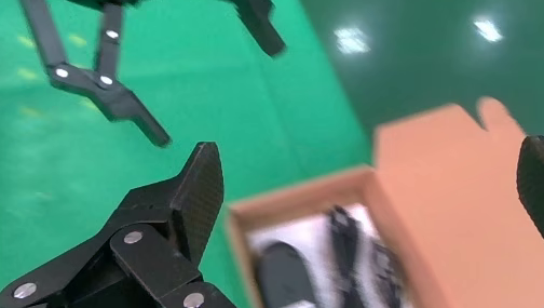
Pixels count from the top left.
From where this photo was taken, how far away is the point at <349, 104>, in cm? 69
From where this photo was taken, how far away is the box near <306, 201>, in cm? 55
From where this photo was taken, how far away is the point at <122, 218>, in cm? 12
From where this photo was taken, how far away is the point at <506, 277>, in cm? 47
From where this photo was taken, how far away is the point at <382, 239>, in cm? 56
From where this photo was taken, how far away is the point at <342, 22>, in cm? 81
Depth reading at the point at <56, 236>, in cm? 51
